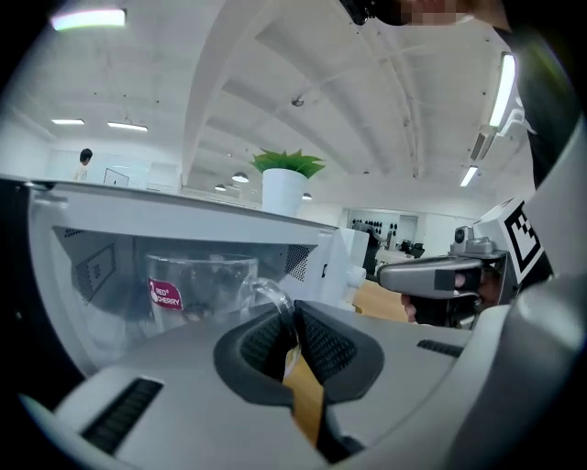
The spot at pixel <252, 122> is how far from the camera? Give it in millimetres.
3231
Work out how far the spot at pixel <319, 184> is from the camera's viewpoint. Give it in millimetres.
6485
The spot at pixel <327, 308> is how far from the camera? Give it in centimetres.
9
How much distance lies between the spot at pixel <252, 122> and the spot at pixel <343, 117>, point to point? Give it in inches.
97
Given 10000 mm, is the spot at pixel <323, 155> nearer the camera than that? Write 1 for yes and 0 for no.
1
